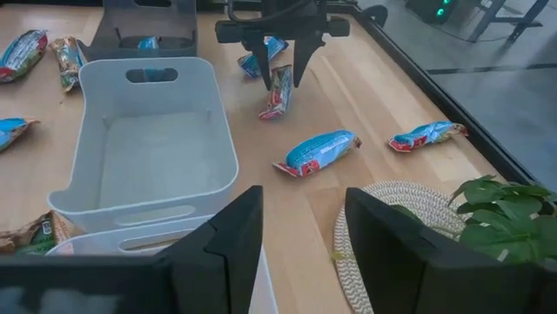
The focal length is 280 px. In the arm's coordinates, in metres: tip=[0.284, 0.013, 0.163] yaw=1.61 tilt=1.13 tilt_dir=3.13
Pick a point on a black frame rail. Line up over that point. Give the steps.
Black frame rail: at (513, 171)
Where the gripper would land: (279, 294)
Gap right in the image ≈ 0.332 m
Gap up in the image ≈ 0.195 m
Image right, in the arm's axes = (cos(yaw), sin(yaw)) = (cos(1.61), sin(1.61)) = (-0.039, 0.999)
Image up, in the arm's axes = (-sin(yaw), cos(yaw)) = (-0.999, -0.039)
Move = gap right · image right + gap up · image up = 0.332 · (-0.039, 0.999) + 0.195 · (-0.999, -0.039) = (-0.208, 0.324) m
Target = tip + move = (0.284, 0.013) + (-0.208, 0.324) = (0.076, 0.337) m
Length of the move = √((-0.208)² + 0.324²) = 0.385 m
Lined up before moving (within 0.02 m)? 0.385 ≥ 0.02, so no
